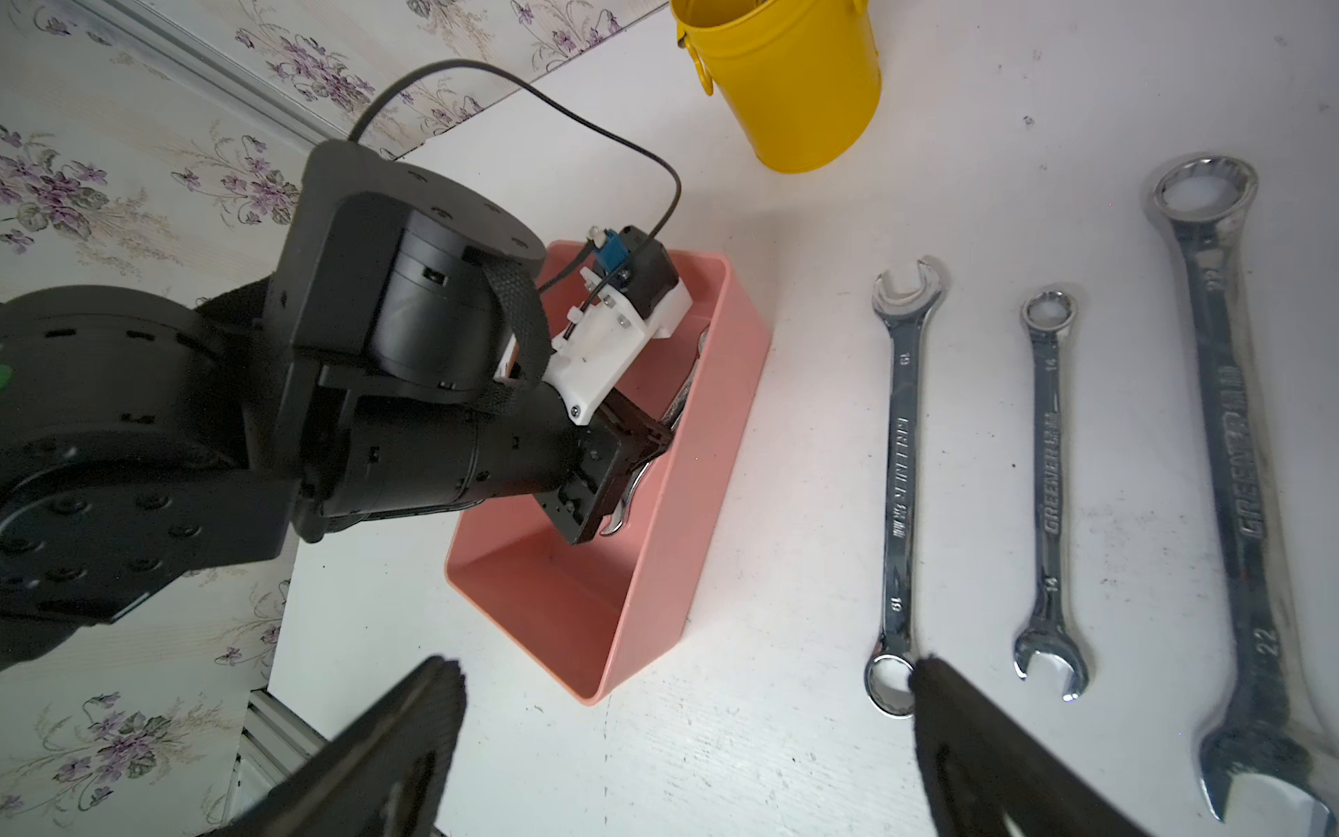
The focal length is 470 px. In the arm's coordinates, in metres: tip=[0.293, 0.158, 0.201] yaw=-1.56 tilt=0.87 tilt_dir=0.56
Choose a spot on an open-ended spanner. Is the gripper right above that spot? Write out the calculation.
Open-ended spanner: at (904, 309)
Going straight down, the gripper lands at: (862, 596)
Gap right in the image ≈ 0.037 m
Gap up in the image ≈ 0.150 m
Image right, in the arm's axes = (cos(yaw), sin(yaw)) = (cos(-1.56), sin(-1.56)) = (0.011, -1.000)
Image up, in the arm's axes = (-sin(yaw), cos(yaw)) = (1.000, 0.011)
Move = gap right · image right + gap up · image up = 0.037 · (0.011, -1.000) + 0.150 · (1.000, 0.011) = (0.150, -0.035) m
New position = tip + move = (0.293, 0.158) + (0.150, -0.035) = (0.443, 0.123) m
Length of the move = √(0.150² + (-0.035)²) = 0.154 m
Lined up (within 0.02 m)? 0.154 ≥ 0.02, so no
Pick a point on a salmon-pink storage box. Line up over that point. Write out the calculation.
Salmon-pink storage box: at (639, 568)
Going straight down, the gripper lands at: (862, 596)
Gap right in the image ≈ -0.091 m
Gap up in the image ≈ 0.014 m
Image right, in the arm's axes = (cos(yaw), sin(yaw)) = (cos(-1.56), sin(-1.56)) = (0.011, -1.000)
Image up, in the arm's axes = (-sin(yaw), cos(yaw)) = (1.000, 0.011)
Move = gap right · image right + gap up · image up = -0.091 · (0.011, -1.000) + 0.014 · (1.000, 0.011) = (0.013, 0.091) m
New position = tip + move = (0.293, 0.158) + (0.013, 0.091) = (0.306, 0.249) m
Length of the move = √(0.013² + 0.091²) = 0.092 m
Lined up before moving (within 0.02 m)? 0.092 ≥ 0.02, so no
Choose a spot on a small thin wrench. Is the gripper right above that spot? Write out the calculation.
Small thin wrench: at (1048, 312)
Going straight down, the gripper lands at: (862, 596)
Gap right in the image ≈ 0.101 m
Gap up in the image ≈ 0.135 m
Image right, in the arm's axes = (cos(yaw), sin(yaw)) = (cos(-1.56), sin(-1.56)) = (0.011, -1.000)
Image up, in the arm's axes = (-sin(yaw), cos(yaw)) = (1.000, 0.011)
Move = gap right · image right + gap up · image up = 0.101 · (0.011, -1.000) + 0.135 · (1.000, 0.011) = (0.136, -0.100) m
New position = tip + move = (0.293, 0.158) + (0.136, -0.100) = (0.429, 0.058) m
Length of the move = √(0.136² + (-0.100)²) = 0.169 m
Lined up (within 0.02 m)? 0.169 ≥ 0.02, so no
